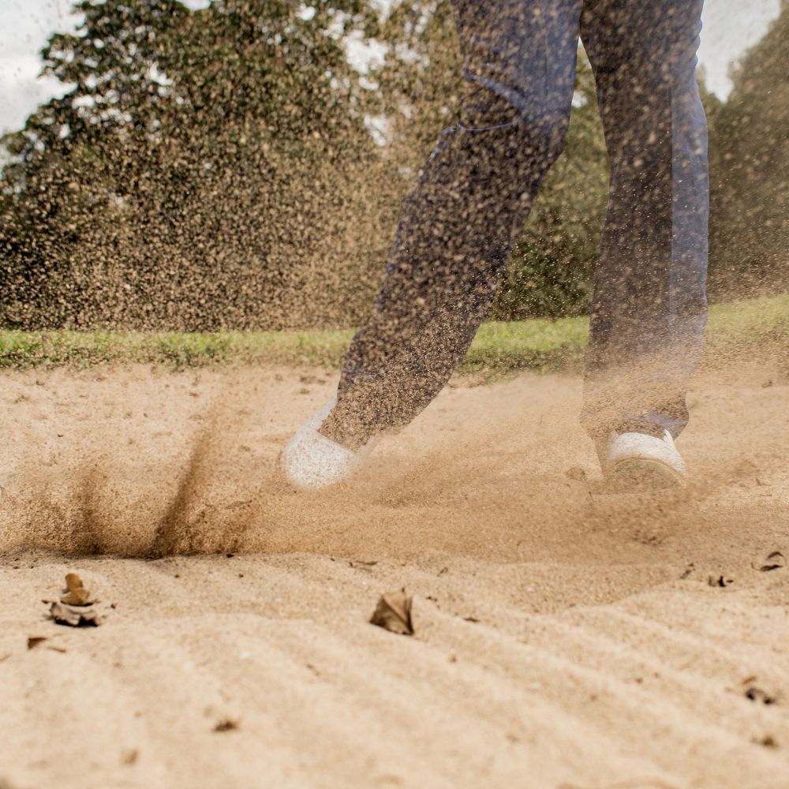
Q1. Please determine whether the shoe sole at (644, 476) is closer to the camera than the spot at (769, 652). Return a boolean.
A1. False

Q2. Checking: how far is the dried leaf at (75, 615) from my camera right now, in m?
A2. 1.2

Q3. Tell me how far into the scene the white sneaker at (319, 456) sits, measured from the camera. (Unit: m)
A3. 1.6

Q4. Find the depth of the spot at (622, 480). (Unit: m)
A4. 1.5

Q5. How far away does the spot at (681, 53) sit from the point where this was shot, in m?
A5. 1.6

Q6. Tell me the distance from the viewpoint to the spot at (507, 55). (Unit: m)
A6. 1.5

